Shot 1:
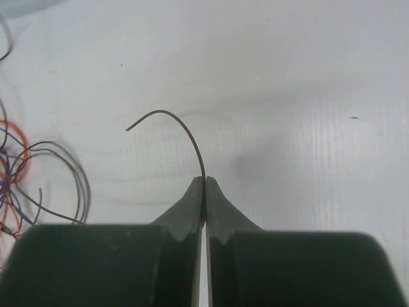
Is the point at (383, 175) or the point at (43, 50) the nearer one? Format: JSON {"result": "point at (383, 175)"}
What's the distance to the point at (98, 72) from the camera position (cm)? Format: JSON {"result_cm": 26.1}
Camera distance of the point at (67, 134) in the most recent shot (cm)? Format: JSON {"result_cm": 27.5}
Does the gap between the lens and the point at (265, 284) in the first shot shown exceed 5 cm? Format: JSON {"result": false}
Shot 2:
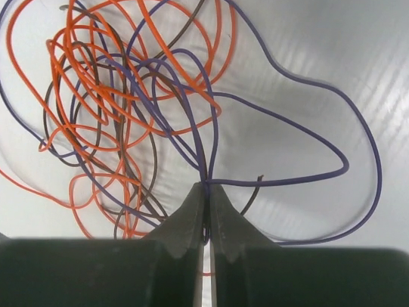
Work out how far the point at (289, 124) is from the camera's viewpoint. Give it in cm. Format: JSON {"result_cm": 15.8}
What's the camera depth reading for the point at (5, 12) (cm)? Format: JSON {"result_cm": 20.5}
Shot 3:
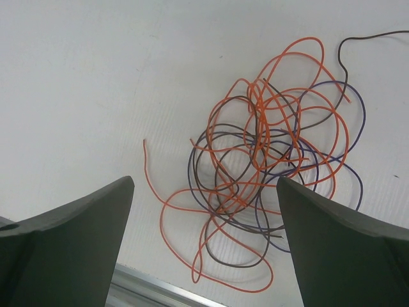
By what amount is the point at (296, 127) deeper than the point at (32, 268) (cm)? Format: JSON {"result_cm": 18.9}
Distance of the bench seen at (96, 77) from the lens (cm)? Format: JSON {"result_cm": 30.2}
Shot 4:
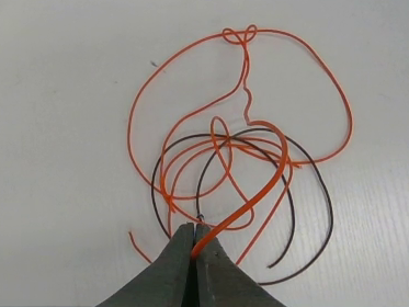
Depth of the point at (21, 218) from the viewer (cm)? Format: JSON {"result_cm": 33.3}
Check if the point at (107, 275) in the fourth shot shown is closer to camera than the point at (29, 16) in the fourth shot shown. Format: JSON {"result": true}
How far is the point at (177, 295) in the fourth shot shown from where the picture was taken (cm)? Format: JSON {"result_cm": 8.4}
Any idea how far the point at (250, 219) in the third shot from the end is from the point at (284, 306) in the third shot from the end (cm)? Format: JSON {"result_cm": 15.7}
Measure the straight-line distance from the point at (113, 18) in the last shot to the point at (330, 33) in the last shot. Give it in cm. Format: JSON {"result_cm": 17.3}
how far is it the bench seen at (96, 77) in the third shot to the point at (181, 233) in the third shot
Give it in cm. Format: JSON {"result_cm": 21.2}
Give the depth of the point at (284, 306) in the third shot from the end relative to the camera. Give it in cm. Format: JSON {"result_cm": 2.9}
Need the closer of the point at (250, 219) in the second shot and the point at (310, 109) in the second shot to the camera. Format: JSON {"result": "point at (310, 109) in the second shot"}
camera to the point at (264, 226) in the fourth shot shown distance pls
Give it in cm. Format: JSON {"result_cm": 30.9}
